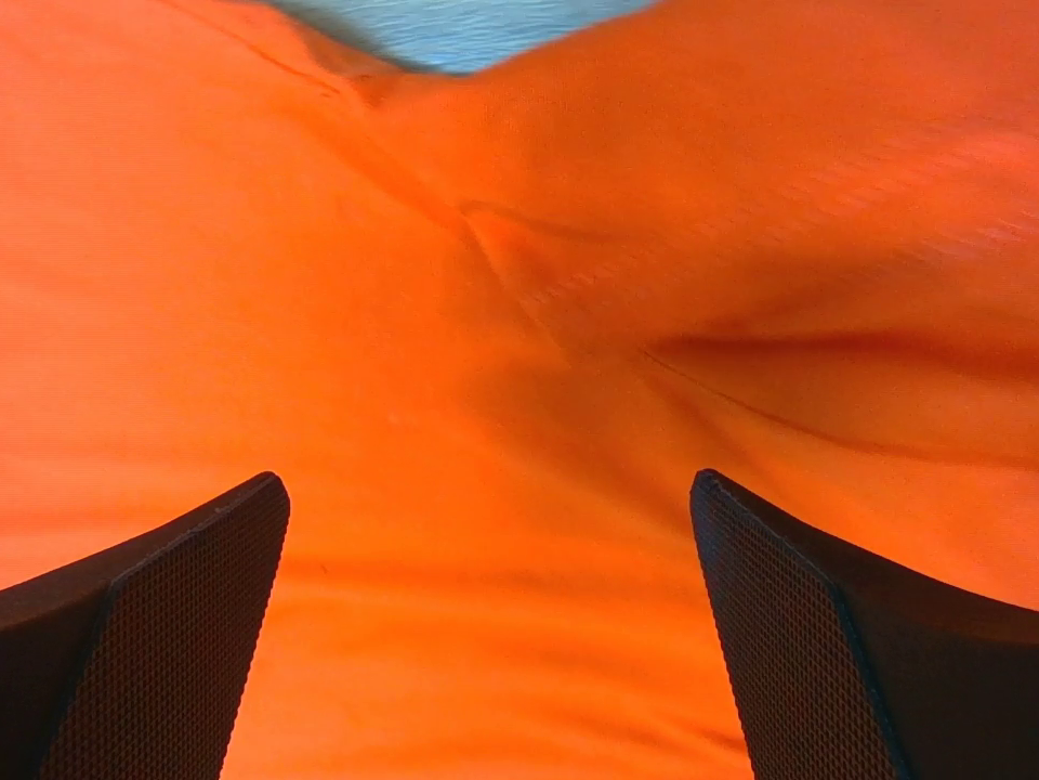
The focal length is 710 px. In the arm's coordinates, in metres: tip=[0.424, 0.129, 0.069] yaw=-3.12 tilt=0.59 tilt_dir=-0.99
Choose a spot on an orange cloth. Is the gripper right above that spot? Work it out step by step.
Orange cloth: pixel (771, 242)
Where the gripper would land: (557, 401)
Offset right in the image: about 0.051 m
Offset up in the image: about 0.046 m
Image right, in the arm's axes = (cos(yaw), sin(yaw)) = (cos(-3.12), sin(-3.12)) = (-1.000, -0.022)
Image up, in the arm's axes = (-sin(yaw), cos(yaw)) = (0.022, -1.000)
Move = offset right * image right + offset up * image up = 0.051 * (-1.000, -0.022) + 0.046 * (0.022, -1.000) = (-0.050, -0.047) m
Target = tip + move = (0.424, 0.129) + (-0.050, -0.047) = (0.374, 0.082) m
Length of the move = sqrt((-0.050)^2 + (-0.047)^2) = 0.069 m
Lined up (within 0.02 m)? 0.069 >= 0.02, so no
